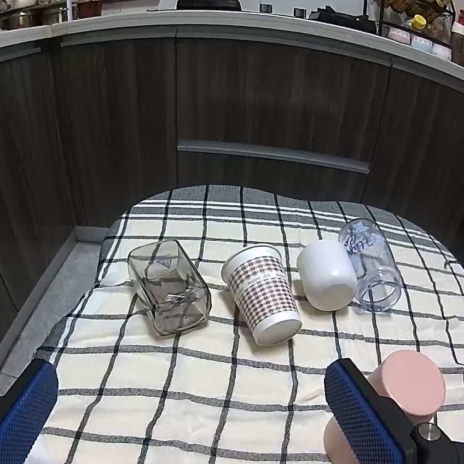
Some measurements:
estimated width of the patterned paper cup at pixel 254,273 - 5.8 centimetres
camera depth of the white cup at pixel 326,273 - 35.3 centimetres
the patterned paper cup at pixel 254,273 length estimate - 10.6 centimetres
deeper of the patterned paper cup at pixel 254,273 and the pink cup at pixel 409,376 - the patterned paper cup
